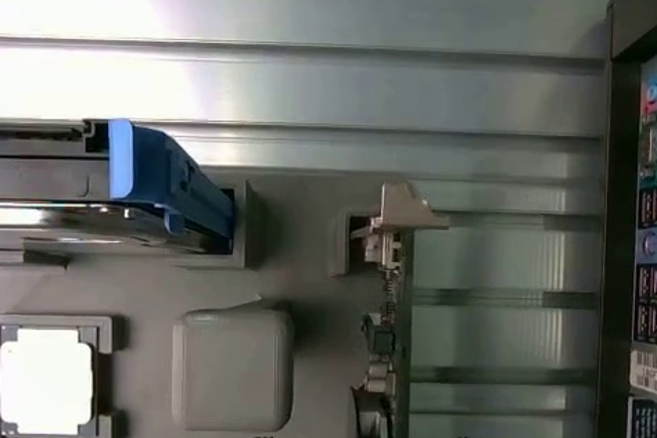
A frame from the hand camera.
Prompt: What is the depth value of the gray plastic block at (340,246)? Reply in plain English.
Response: The camera is 234 mm from the gray plastic block at (340,246).

